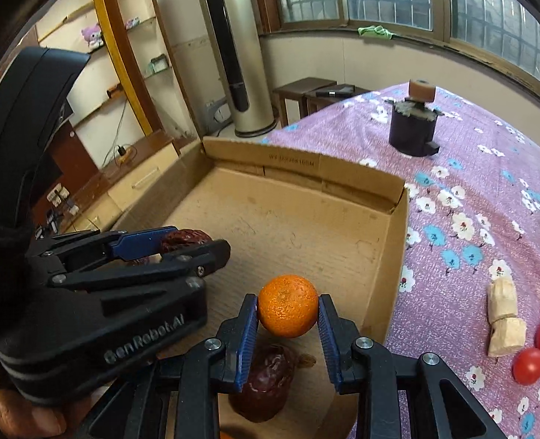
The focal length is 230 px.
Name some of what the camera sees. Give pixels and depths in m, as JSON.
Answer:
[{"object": "orange mandarin", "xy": [287, 306], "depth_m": 0.101}, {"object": "date", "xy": [185, 240], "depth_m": 0.142}, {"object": "cork", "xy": [421, 91], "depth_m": 0.183}, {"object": "purple flowered cloth", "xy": [476, 194], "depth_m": 0.164}]

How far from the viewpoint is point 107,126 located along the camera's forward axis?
4.501ft

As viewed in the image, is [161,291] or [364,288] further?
[364,288]

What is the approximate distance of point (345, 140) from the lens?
250 mm

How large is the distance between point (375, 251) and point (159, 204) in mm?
193

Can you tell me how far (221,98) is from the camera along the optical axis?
1833mm

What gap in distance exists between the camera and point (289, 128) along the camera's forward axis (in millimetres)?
297

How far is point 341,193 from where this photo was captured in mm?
190

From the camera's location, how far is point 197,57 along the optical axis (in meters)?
1.482

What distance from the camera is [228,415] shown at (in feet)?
0.319

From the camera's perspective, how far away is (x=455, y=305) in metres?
0.116

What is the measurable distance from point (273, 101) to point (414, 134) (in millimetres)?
1946

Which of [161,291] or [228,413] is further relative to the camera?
[228,413]

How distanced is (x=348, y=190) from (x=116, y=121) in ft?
6.383

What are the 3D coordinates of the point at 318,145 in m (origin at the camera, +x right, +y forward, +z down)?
(0.055, 0.252, -0.087)

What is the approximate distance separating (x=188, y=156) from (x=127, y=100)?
179.4 cm

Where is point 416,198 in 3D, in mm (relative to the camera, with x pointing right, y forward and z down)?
(138, 185, -23)

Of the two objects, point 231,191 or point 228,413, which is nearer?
point 228,413
